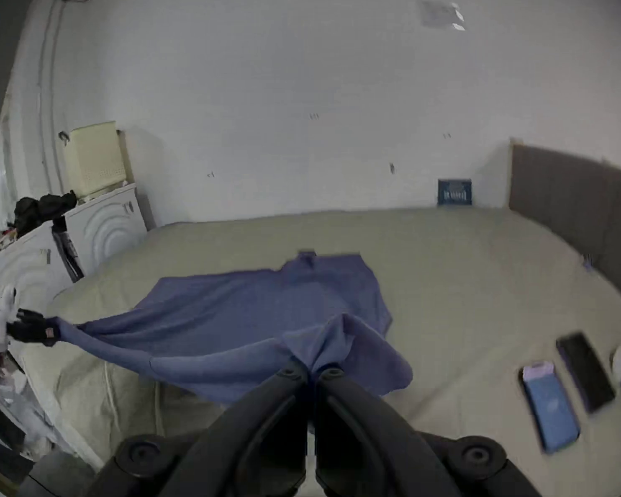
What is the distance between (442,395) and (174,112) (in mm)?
1665

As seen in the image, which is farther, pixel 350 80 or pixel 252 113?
pixel 252 113

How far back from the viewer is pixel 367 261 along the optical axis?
0.62m

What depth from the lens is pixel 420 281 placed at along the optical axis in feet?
1.63

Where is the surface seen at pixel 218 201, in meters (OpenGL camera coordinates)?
(-0.541, 0.276, -1.314)

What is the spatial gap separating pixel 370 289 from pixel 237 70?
3.966 feet

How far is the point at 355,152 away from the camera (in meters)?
1.04

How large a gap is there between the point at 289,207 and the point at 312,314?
882 mm

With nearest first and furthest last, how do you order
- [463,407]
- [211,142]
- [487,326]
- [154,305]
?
[463,407]
[487,326]
[154,305]
[211,142]

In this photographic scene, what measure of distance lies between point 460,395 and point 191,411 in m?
0.39

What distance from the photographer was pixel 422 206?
107.1cm

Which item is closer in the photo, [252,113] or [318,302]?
[318,302]

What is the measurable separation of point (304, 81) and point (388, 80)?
39.0cm

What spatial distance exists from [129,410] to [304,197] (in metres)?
1.10

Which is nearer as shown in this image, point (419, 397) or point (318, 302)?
point (419, 397)

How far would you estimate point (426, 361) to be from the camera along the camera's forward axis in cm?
31.0

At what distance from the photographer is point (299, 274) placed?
55.9 centimetres

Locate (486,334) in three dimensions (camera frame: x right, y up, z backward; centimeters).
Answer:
(30.5, -14.7, -32.1)

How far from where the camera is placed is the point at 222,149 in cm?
117.2

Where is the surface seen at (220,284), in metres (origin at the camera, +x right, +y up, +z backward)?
(-0.231, -0.090, -0.580)

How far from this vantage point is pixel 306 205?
3.952ft

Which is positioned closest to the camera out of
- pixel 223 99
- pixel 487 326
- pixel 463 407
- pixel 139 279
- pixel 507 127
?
pixel 463 407

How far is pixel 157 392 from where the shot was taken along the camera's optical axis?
0.31 meters
